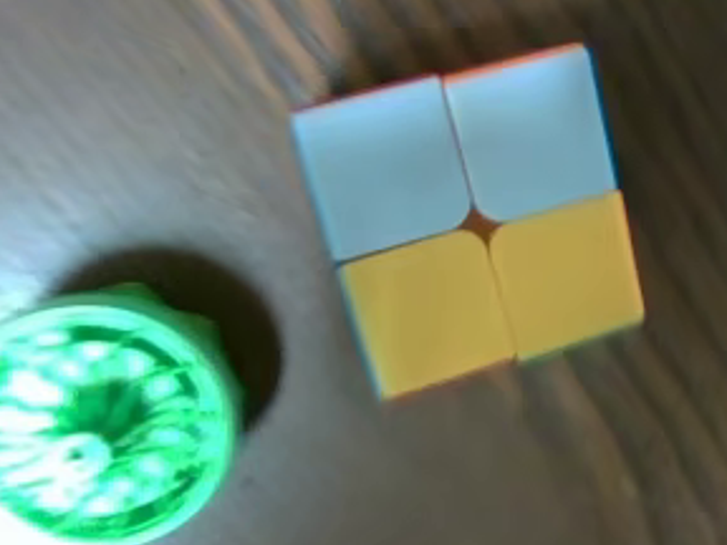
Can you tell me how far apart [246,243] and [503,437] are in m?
0.075

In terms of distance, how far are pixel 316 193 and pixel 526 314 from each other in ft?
0.131

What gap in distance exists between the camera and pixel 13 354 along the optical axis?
0.533 ft

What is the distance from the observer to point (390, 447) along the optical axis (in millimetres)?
195

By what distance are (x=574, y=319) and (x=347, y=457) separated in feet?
0.256

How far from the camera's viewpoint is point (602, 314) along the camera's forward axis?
13.8 cm

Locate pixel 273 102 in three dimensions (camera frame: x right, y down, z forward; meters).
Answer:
(-0.018, -0.035, 0.179)

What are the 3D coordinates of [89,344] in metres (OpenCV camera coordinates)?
(-0.049, 0.014, 0.162)

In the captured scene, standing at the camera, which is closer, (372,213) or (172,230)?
(372,213)

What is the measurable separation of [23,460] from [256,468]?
0.049m

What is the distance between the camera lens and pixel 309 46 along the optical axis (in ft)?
0.582

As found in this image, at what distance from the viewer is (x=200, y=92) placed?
0.584 feet

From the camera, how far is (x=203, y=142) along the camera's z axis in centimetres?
18.0

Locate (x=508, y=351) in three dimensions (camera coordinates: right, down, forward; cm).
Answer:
(2.5, 1.4, 13.8)

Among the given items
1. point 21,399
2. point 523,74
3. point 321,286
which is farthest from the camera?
point 321,286

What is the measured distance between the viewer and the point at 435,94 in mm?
131

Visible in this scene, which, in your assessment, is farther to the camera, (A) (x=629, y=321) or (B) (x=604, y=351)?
(B) (x=604, y=351)

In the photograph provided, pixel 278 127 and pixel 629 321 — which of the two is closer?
pixel 629 321

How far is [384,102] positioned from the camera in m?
0.131

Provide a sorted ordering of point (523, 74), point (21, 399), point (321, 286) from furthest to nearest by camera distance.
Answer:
1. point (321, 286)
2. point (21, 399)
3. point (523, 74)

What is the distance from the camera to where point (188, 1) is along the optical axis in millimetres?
175

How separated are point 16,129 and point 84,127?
13 mm

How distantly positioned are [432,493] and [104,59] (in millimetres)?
119
